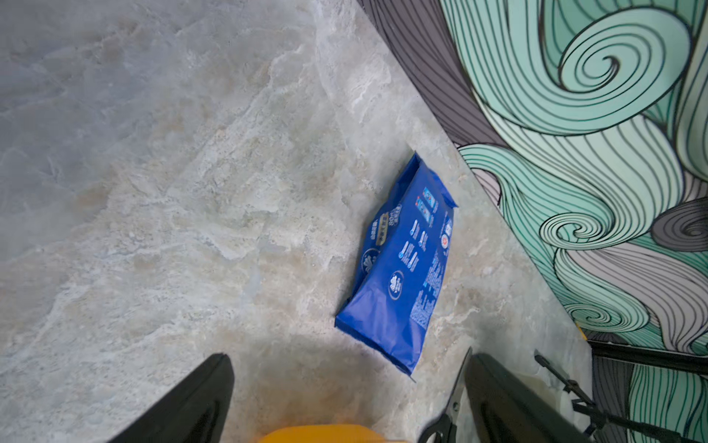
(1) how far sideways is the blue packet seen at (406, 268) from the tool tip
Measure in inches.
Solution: Something like 2.4 in right.
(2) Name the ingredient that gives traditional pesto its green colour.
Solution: Fresh basil
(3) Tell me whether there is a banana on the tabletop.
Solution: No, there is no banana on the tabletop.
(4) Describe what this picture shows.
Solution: A blue packet lies on a grey marbled surface near a pair of scissors and a partly visible yellow object, with dark gripper fingers at the bottom and a green and grey swirl-patterned fabric beyond the edge.
